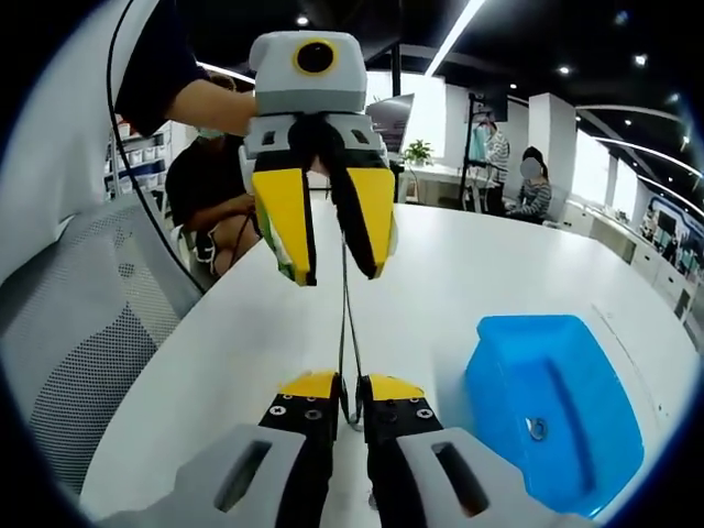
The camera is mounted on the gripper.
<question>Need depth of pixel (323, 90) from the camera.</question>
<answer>Approx. 4.6 in</answer>
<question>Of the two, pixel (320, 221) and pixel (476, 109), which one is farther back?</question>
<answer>Pixel (476, 109)</answer>
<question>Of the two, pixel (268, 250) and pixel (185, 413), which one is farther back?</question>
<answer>Pixel (268, 250)</answer>
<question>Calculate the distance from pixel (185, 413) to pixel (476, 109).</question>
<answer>Approx. 82.8 in</answer>
